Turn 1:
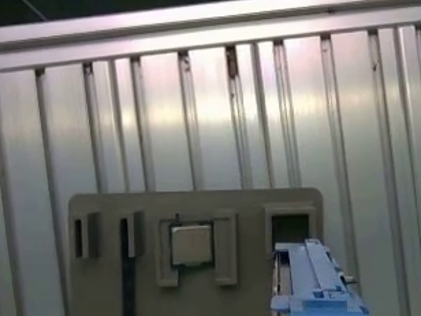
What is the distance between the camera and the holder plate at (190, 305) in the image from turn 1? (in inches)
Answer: 17.6
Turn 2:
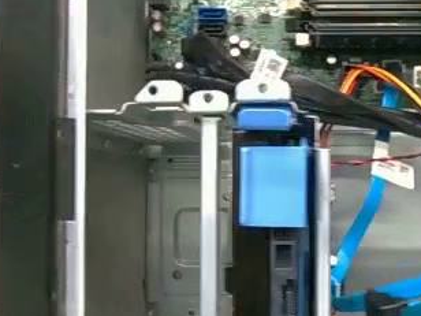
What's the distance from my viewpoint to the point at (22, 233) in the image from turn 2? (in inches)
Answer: 6.7
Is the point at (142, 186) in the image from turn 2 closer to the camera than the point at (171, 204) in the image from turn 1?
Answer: yes
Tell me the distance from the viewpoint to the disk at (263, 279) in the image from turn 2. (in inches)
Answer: 7.1
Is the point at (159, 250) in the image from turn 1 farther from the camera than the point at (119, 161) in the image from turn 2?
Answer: yes
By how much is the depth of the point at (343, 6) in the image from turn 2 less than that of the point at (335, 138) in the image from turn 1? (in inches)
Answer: 5.8
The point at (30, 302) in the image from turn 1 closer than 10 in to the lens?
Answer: no
